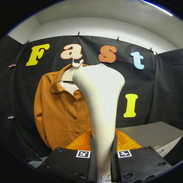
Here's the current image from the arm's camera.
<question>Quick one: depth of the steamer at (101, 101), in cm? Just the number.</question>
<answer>10.9</answer>
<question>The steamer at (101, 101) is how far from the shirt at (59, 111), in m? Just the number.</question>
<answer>0.333</answer>
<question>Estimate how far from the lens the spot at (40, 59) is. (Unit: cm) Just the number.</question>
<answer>73.4</answer>
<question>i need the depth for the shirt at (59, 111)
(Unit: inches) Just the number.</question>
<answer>14.8</answer>
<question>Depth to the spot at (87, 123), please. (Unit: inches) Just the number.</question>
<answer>15.0</answer>
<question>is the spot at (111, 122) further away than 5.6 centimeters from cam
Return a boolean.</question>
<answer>true</answer>
